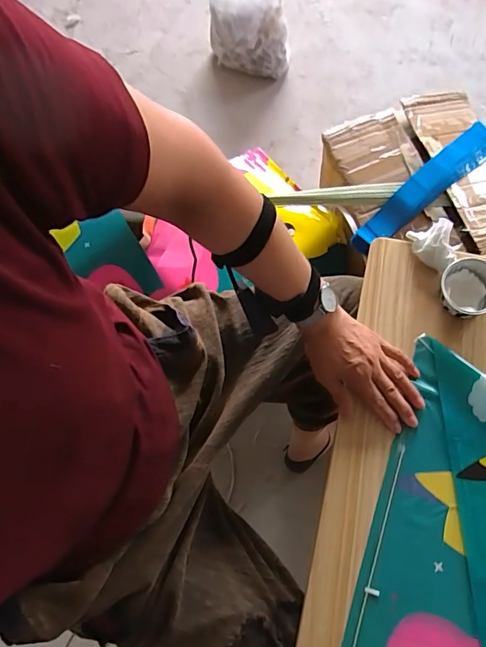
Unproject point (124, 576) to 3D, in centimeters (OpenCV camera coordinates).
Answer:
(-12.7, 28.3, 45.1)

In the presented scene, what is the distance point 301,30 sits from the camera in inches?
65.85

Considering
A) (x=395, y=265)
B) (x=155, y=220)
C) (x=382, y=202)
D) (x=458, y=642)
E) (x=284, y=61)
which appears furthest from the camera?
(x=284, y=61)

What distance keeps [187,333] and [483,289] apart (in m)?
0.419

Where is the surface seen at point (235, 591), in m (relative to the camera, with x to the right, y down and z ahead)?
(-0.007, 0.344, 0.499)

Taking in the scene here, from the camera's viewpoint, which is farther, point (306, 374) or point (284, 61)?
point (284, 61)

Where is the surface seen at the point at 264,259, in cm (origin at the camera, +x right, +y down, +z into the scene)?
(2.8, -5.8, 46.9)

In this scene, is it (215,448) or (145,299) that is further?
(145,299)

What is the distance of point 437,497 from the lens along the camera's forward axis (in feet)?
1.628

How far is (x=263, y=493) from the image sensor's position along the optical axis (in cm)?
103.1

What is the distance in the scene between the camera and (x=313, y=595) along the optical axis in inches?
19.00

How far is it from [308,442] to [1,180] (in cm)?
85.3

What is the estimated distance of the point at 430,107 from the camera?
1012 millimetres

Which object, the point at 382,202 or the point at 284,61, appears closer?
the point at 382,202

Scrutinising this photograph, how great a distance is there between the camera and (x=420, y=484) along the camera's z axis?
505 mm

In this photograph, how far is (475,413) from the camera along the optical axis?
0.529 meters

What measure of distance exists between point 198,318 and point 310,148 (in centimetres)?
102.7

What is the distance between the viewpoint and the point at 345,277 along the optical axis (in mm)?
675

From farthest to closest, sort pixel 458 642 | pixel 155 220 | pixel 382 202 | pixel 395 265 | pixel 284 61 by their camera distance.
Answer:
pixel 284 61, pixel 155 220, pixel 382 202, pixel 395 265, pixel 458 642

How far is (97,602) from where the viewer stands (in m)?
0.440

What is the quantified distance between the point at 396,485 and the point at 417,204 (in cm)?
61.1

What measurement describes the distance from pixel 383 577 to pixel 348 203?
70.1 cm

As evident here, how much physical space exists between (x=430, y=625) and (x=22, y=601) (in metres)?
0.452
